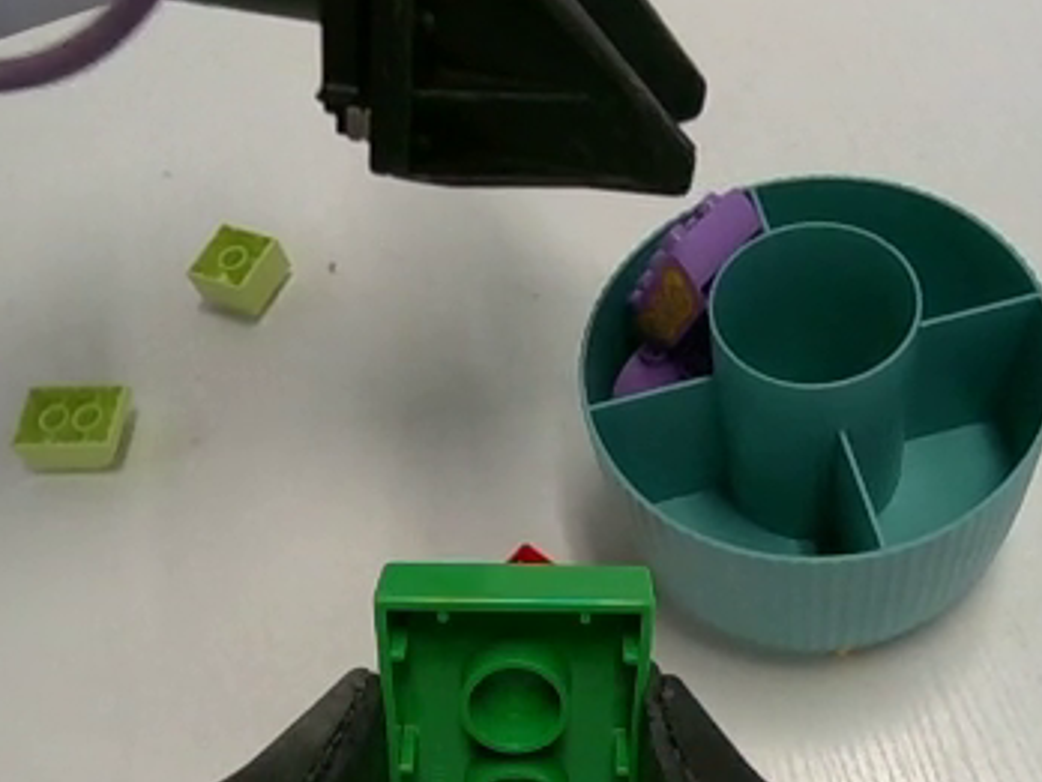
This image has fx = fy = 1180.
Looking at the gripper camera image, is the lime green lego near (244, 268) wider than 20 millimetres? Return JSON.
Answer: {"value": true}
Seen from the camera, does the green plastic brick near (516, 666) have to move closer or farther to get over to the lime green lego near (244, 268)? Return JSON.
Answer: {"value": "farther"}
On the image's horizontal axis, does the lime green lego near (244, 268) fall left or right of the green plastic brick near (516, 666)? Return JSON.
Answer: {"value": "left"}
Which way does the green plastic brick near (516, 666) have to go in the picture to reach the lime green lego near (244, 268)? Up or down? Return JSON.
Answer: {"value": "up"}
